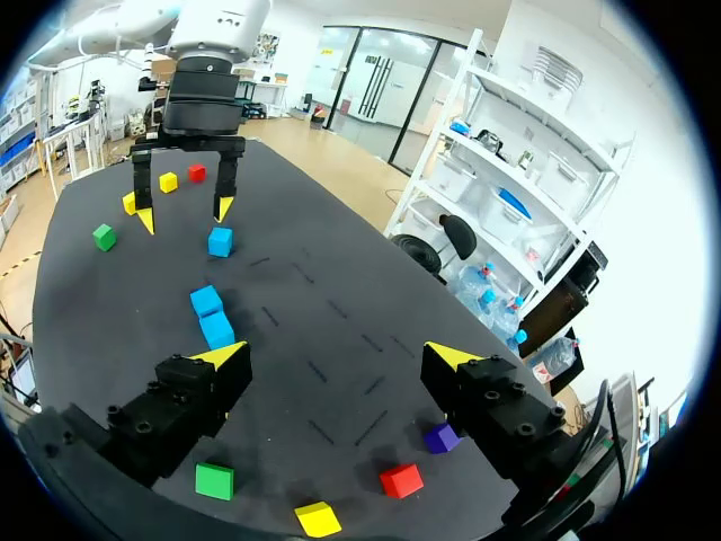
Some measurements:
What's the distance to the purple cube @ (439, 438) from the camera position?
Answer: 19.4 cm
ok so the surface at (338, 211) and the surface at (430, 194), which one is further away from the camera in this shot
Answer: the surface at (430, 194)
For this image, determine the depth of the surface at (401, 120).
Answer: 284.5 cm
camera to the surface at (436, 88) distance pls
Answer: 230.4 cm
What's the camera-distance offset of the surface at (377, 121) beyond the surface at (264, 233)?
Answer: 267.3 cm
